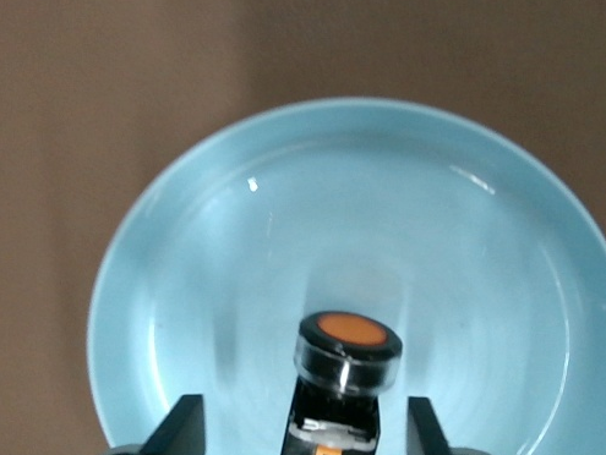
Of the pair pixel (334, 369) and pixel (440, 43), the one farther out is pixel (440, 43).
The range from the camera to pixel (174, 208) is 17cm.
Measured in 3D, the distance from pixel (334, 369) to the orange switch located at (333, 426) is 2cm.
The photo places the orange switch located at (333, 426) at a depth of 14cm.
In the real scene, pixel (528, 302) and pixel (523, 220) are separated by 3cm, point to point.
From the viewpoint of this photo, pixel (549, 343) is 16cm away.
Pixel (440, 43) and pixel (549, 343) sit about 11cm from each other.
The camera sees pixel (528, 302) at a depth of 16cm.
